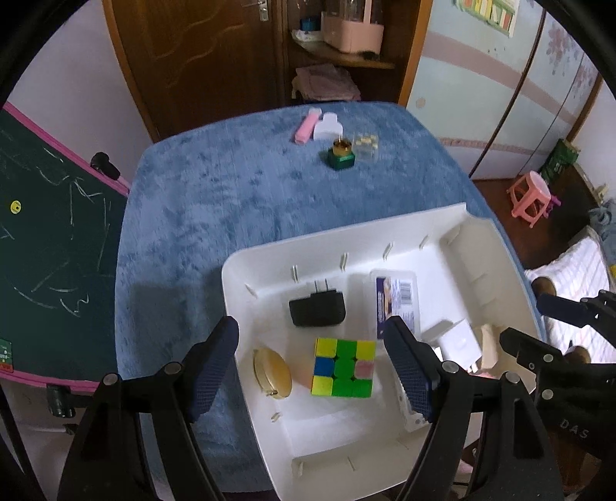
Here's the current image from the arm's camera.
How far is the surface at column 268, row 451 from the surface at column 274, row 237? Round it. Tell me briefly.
Looks like 24 centimetres.
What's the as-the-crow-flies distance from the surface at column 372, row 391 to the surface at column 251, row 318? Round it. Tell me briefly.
Looks like 15 centimetres.
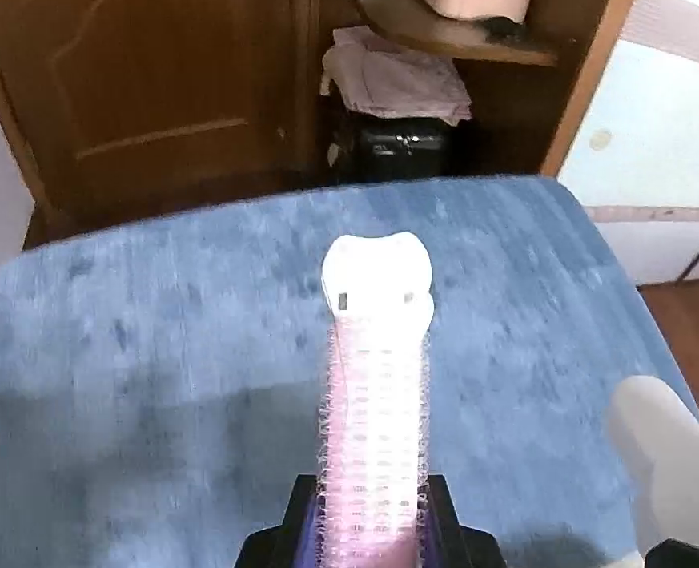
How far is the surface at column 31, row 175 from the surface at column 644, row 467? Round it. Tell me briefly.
Looks like 155 centimetres.
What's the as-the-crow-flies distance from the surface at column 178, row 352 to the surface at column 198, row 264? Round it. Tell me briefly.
Looks like 9 centimetres.
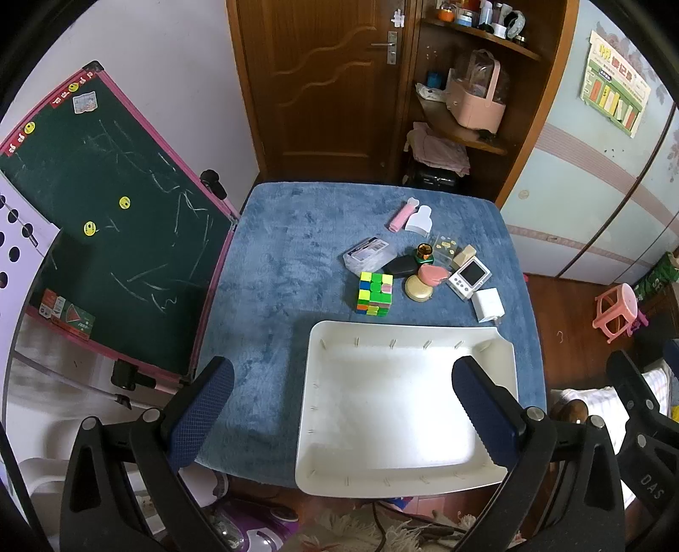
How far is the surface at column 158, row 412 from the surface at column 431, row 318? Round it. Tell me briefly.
Looks like 44 centimetres.
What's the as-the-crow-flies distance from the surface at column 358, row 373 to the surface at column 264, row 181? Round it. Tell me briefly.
Looks like 152 centimetres.
